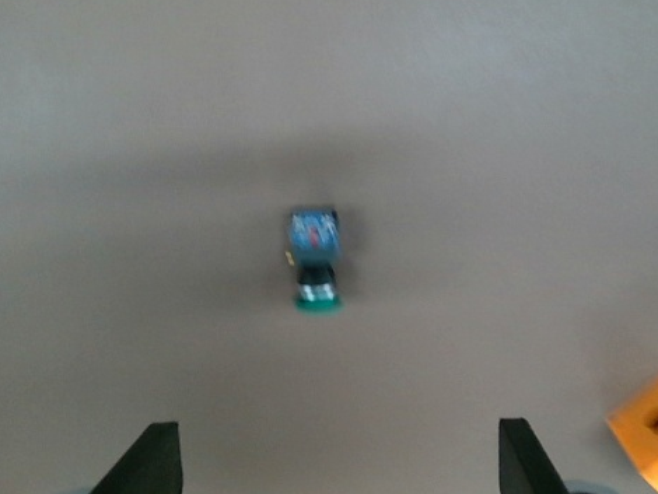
What is the Euclidean distance between the spot at (314, 259) and pixel (340, 304), in cm? Answer in JSON.
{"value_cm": 4.9}
Give me the depth of pixel (408, 469). (Unit: cm) Answer in JSON.
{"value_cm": 48.0}
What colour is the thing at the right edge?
Orange
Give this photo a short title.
Small Object Between Gripper Fingers
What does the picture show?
A blurry wrist-camera view shows a small blue, black and green object on a plain grey surface, with two dark gripper fingers at the bottom and part of an orange object at the right.
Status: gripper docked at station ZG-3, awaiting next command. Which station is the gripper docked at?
ZG-3
